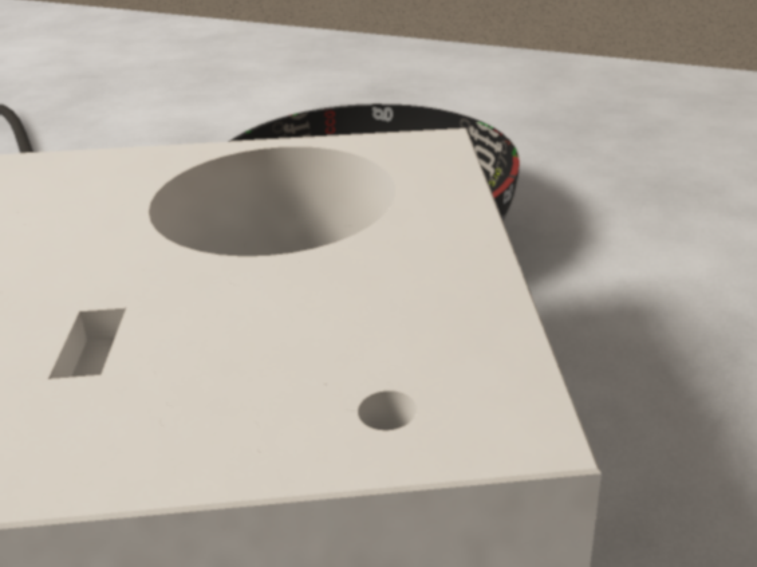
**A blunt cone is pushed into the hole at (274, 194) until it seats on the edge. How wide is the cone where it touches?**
about 5 centimetres

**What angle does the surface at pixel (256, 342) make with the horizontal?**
about 0 degrees

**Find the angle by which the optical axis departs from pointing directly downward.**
about 57 degrees

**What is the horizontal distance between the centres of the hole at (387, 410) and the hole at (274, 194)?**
about 8 centimetres

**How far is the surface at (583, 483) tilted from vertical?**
about 0 degrees

